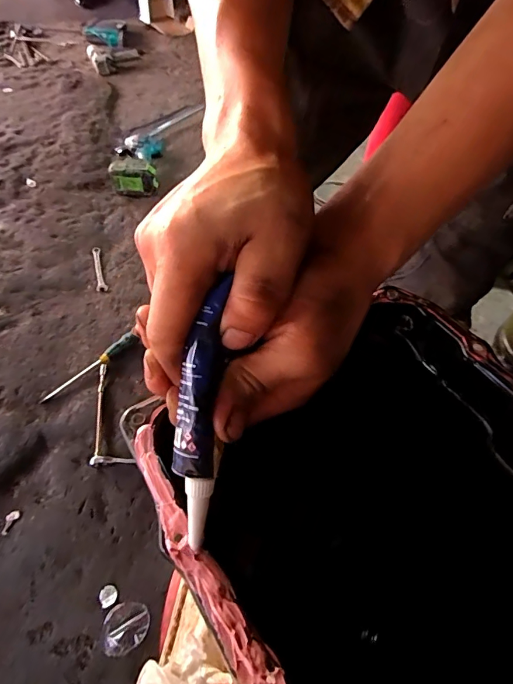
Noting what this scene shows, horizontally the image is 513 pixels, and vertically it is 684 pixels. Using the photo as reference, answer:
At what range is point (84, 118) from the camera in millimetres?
1558

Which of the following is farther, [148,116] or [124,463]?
[148,116]

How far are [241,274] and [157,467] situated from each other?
0.128 metres

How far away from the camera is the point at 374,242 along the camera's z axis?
0.673 ft

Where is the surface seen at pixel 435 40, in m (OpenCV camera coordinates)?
(0.146, -0.247, 0.343)

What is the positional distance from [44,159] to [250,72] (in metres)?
1.454

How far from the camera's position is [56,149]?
1423mm

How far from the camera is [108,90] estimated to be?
172.3 cm

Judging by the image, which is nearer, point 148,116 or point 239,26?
point 239,26

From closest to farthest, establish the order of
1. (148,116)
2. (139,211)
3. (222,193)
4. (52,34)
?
(222,193)
(139,211)
(148,116)
(52,34)

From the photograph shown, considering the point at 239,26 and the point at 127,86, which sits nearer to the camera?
the point at 239,26

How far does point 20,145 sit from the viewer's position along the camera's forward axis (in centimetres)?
143.1

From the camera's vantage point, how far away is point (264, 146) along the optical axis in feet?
0.668

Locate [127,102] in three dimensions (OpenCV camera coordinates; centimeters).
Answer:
(-52.6, -97.5, 170.8)

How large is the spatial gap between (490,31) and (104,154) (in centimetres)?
146.6

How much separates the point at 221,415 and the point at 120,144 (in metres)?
1.559

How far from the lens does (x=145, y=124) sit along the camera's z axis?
159.0 cm

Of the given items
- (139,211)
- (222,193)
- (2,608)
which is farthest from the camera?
(139,211)

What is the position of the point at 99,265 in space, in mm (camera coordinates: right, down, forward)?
(-429, -210, 1146)

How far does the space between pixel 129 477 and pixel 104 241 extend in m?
0.694

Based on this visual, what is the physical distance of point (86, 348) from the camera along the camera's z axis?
3.164ft

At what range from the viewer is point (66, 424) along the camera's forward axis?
86.0cm

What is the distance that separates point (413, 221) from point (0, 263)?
1.172 m
